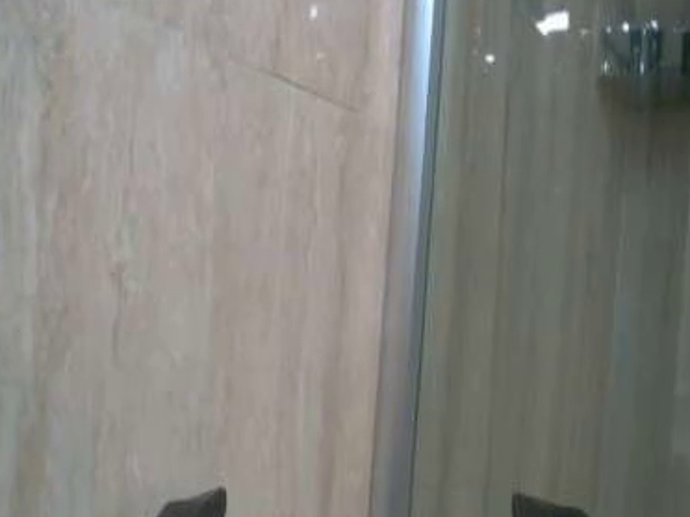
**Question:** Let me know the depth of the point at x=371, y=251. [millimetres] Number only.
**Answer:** 708

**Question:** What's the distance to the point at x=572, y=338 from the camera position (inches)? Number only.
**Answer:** 24.6

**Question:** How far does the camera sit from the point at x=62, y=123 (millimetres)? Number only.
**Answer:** 451

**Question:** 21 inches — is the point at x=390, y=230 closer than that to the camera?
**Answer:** No.

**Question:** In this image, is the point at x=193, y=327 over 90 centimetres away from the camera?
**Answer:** No.

